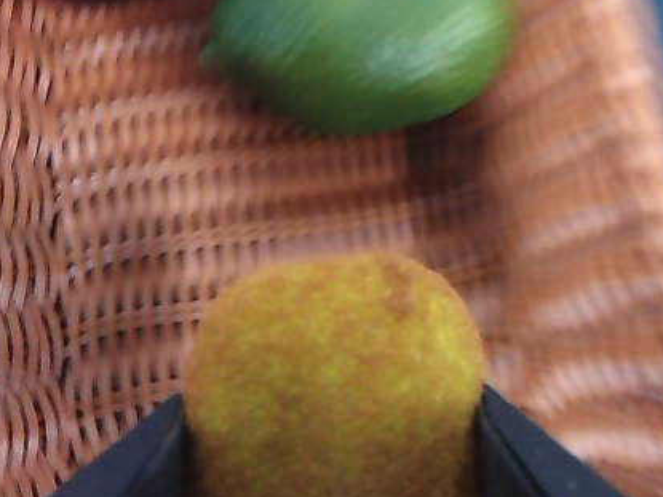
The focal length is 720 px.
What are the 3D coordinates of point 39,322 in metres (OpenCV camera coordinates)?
(-0.080, 0.020, 0.200)

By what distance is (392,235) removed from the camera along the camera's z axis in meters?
0.224

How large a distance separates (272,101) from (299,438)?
0.406 feet

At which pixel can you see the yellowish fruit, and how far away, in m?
(329, 437), 0.101 m

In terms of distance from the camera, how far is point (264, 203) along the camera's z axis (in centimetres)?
22.3

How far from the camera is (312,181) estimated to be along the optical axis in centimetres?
22.6

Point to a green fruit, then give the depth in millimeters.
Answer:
(361, 21), 186 millimeters

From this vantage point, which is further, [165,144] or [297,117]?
[165,144]

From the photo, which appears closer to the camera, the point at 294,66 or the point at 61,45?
the point at 294,66

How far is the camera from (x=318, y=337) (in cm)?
10.5

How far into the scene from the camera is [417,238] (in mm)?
224

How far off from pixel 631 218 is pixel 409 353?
0.319 ft

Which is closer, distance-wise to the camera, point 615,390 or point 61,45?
point 615,390

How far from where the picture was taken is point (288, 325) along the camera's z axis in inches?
4.23

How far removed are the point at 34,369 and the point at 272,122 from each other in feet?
0.329

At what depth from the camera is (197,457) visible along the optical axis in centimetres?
10.9

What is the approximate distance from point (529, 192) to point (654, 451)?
0.245 ft

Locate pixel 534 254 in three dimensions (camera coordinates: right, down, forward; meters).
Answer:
(0.058, 0.002, 0.208)

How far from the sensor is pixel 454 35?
0.190 metres
